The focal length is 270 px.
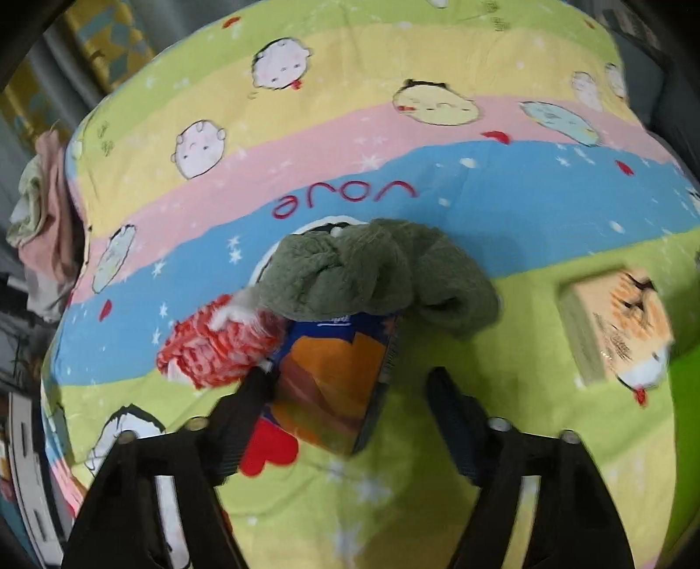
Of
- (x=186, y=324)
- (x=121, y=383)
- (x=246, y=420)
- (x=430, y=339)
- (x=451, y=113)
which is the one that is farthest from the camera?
(x=451, y=113)

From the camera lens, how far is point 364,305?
98 millimetres

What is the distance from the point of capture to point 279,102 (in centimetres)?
23.7

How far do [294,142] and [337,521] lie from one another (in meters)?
0.307

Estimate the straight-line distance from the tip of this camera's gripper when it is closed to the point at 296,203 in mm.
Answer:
133

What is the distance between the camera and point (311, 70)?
219mm

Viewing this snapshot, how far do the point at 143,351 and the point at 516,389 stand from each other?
25.8cm

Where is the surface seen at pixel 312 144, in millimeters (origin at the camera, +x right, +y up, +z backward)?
(-35, 151, -230)

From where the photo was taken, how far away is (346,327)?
11.1 cm

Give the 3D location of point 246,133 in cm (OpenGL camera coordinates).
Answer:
(-11.7, 19.3, -25.4)

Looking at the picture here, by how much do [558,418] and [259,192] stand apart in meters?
0.265

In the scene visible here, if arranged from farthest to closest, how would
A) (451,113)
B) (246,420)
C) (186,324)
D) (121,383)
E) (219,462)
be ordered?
(451,113)
(121,383)
(186,324)
(246,420)
(219,462)

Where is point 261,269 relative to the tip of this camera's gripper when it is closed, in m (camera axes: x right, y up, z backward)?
(-0.059, 0.057, -0.045)

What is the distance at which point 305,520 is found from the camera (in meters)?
0.102

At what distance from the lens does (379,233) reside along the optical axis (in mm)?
98

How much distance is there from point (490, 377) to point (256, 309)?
110 mm

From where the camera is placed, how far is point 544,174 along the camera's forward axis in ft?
0.501

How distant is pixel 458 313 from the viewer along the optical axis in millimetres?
100

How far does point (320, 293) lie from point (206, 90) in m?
0.318

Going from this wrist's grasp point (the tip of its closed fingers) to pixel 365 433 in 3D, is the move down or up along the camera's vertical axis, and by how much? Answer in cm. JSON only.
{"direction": "down", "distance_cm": 1.9}

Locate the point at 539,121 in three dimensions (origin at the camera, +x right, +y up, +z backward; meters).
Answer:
(0.200, 0.187, -0.182)

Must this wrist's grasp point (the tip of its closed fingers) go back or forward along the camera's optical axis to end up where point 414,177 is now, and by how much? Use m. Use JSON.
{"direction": "forward", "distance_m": 0.043}

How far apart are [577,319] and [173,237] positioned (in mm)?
328

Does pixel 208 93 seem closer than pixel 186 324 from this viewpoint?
No

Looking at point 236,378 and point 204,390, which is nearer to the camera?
point 236,378

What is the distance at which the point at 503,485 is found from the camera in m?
0.046

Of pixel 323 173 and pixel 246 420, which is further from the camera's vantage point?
pixel 323 173
